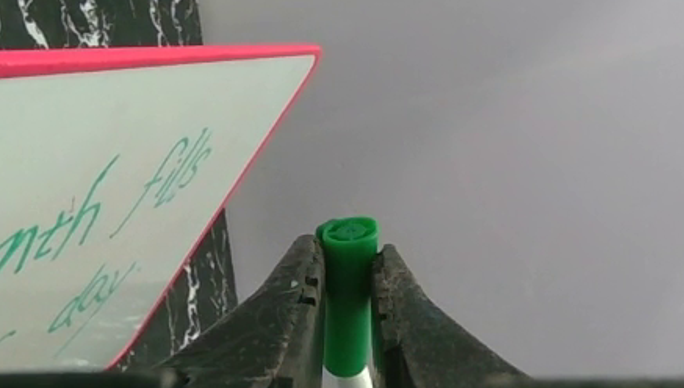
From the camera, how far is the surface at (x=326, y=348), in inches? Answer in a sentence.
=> The camera sees the surface at (x=326, y=348) at a depth of 5.9 in.
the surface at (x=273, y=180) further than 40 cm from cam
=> yes
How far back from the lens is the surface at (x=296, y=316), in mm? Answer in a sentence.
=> Measured from the camera, the surface at (x=296, y=316) is 102 mm away.
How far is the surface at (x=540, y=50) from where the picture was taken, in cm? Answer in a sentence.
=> The distance from the camera to the surface at (x=540, y=50) is 78.6 cm.
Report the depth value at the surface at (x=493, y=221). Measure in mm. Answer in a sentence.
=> Relative to the camera, the surface at (x=493, y=221) sits at a depth of 776 mm.
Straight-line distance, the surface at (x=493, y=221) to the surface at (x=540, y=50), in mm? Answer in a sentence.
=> The distance from the surface at (x=493, y=221) to the surface at (x=540, y=50) is 209 mm.
